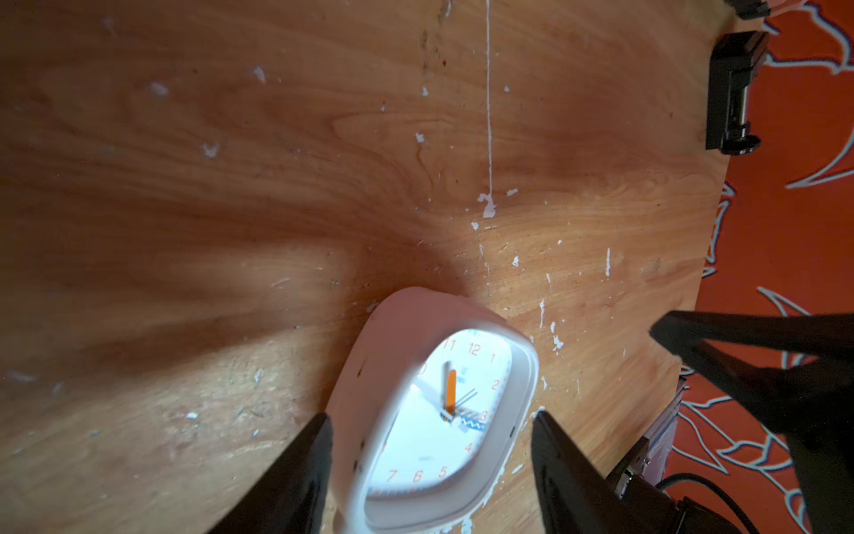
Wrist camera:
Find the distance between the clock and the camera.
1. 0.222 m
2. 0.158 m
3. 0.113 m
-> 2
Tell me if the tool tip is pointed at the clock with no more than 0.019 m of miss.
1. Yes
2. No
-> 2
